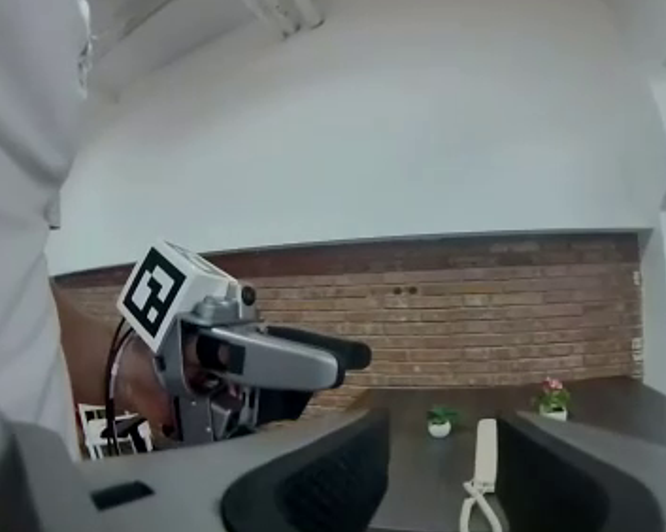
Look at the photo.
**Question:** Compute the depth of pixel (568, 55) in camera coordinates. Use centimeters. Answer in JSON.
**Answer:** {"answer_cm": 86.7}

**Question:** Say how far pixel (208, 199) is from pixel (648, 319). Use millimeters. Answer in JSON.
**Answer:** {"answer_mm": 2302}

